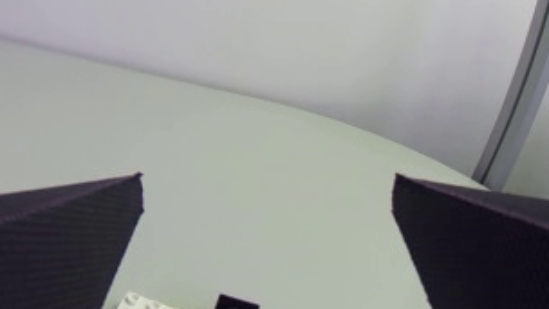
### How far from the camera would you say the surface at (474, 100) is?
87.9 cm.

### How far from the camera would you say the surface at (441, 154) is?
93.5 cm.

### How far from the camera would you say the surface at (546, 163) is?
103.8 cm.

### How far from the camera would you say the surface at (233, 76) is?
79.7 cm.

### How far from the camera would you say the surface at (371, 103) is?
85.3 cm.

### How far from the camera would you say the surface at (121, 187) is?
9.9 cm.

